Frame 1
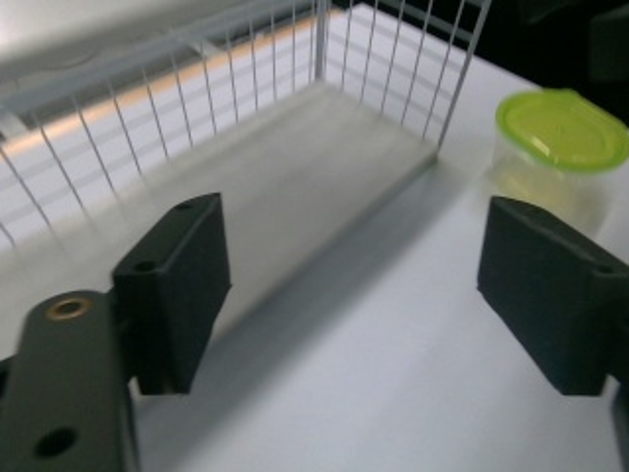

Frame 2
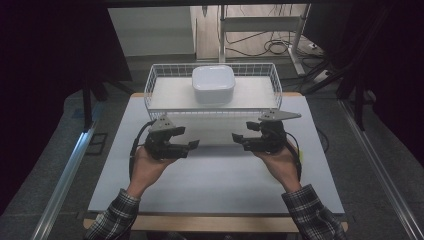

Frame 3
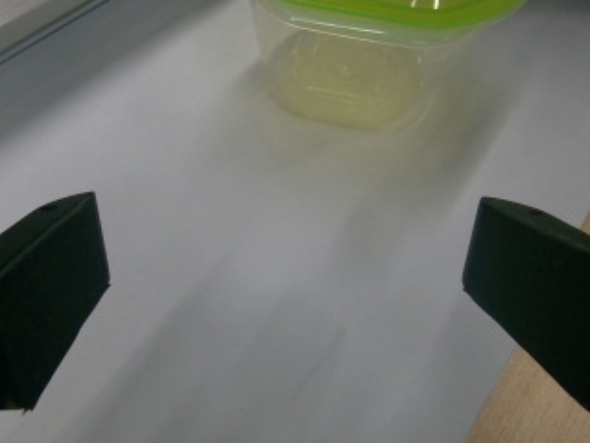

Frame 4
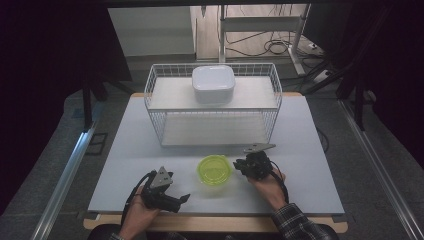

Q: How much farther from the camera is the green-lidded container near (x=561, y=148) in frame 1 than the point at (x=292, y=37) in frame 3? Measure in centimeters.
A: 12.9 cm.
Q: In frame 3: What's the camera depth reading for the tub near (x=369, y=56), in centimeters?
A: About 20.0 cm.
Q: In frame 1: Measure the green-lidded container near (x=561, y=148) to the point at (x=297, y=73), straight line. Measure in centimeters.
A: About 27.8 cm.
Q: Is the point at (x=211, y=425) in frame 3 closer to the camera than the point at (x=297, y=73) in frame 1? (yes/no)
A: Yes.
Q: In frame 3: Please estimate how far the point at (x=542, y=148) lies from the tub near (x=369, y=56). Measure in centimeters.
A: About 8.8 cm.
